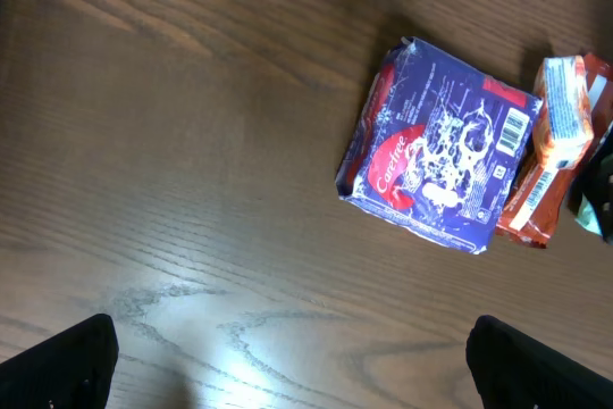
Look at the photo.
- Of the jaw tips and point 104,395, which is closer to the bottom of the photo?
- Point 104,395 is closer to the bottom edge than the jaw tips.
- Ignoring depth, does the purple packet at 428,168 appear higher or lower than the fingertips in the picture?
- In the picture, the purple packet at 428,168 appears higher than the fingertips.
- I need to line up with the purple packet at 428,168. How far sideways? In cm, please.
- The lateral offset of the purple packet at 428,168 from the gripper fingertips is 9.6 centimetres right.
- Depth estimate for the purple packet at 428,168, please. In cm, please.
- The scene depth at the purple packet at 428,168 is 25.7 centimetres.
